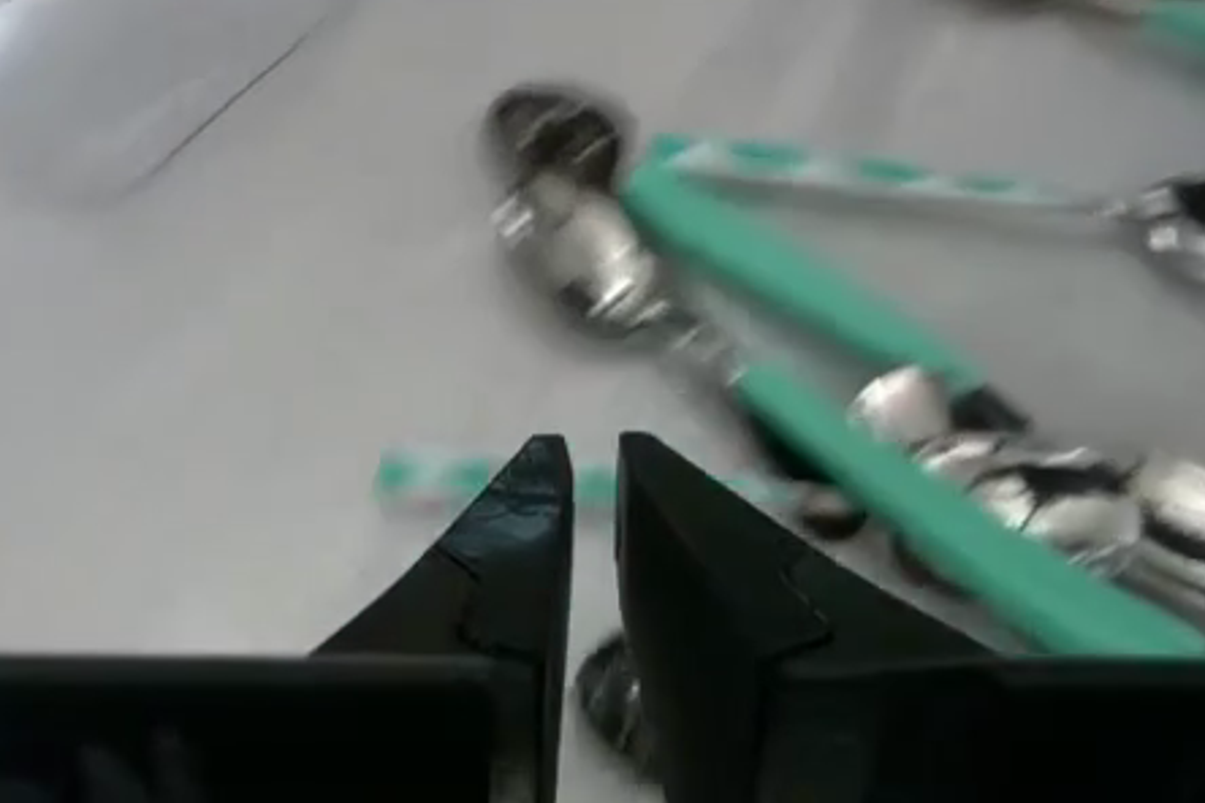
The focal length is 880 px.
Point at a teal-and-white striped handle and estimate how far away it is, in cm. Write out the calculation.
Pixel: (755, 164)
Edge pixels: (652, 151), (1065, 193)
Size in the image = sqrt((1065 - 652)^2 + (193 - 151)^2) = 415 px
Actual size: about 12.6 cm
Distance from the camera = focal length * actual size / size in the image = 880 * 12.6 / 415 = 26.7 cm
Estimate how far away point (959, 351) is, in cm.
24.3
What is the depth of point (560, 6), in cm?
31.2
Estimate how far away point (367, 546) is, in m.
0.22
